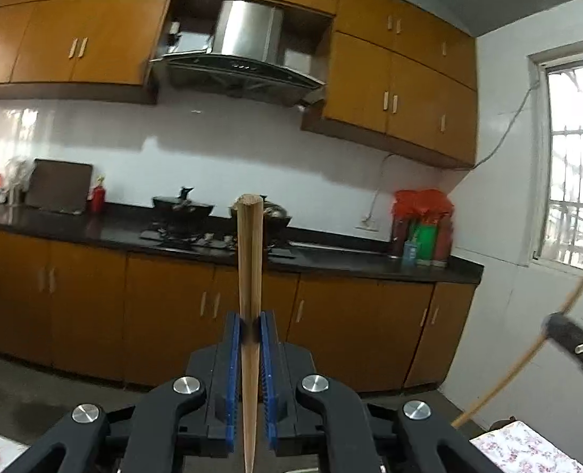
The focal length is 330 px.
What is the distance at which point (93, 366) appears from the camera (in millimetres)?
1272

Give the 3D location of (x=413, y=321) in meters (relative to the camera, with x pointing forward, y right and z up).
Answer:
(1.695, 0.682, -0.462)

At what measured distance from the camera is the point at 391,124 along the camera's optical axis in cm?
172.1

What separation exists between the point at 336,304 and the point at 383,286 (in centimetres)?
26.6

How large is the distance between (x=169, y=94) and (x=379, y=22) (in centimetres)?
133.4

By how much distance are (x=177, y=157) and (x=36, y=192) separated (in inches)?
35.53

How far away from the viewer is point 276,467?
1078mm

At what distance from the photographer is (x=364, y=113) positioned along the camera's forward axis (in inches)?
65.66

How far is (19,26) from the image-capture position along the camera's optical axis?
1.054 metres

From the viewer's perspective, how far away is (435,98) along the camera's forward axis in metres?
1.777

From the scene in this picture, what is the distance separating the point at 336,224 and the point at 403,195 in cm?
51.3

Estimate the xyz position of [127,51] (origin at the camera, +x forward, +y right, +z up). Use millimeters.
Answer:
(1284, -776, 923)

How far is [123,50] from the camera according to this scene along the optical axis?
127.7cm

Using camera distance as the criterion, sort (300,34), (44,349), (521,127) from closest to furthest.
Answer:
(44,349)
(521,127)
(300,34)

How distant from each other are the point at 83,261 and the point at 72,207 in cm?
59.6

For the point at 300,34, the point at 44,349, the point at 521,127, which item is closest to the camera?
the point at 44,349

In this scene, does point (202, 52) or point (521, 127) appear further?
point (521, 127)

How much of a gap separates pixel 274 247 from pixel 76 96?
146.1 centimetres

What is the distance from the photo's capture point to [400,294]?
1.641 meters

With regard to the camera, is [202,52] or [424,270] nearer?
[202,52]

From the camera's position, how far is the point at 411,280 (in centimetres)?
165.1

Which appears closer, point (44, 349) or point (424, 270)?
point (44, 349)

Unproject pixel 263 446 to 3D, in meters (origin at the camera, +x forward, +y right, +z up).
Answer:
(1.202, -0.094, -0.901)
